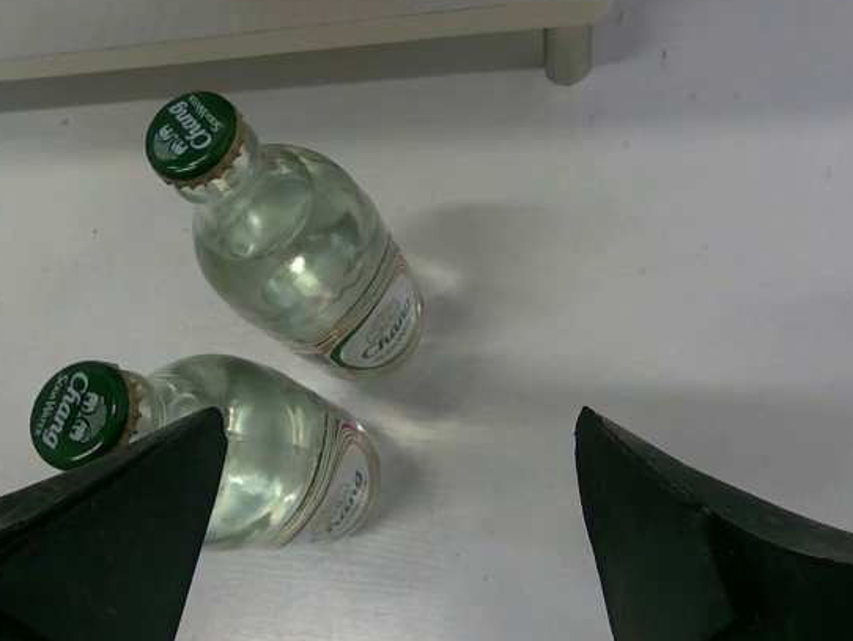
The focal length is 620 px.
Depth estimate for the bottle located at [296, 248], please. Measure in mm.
Around 193 mm.
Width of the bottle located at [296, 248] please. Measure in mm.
Around 59 mm.
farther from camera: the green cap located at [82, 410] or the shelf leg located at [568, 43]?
The shelf leg.
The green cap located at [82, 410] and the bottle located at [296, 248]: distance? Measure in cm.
Around 7.9 cm.
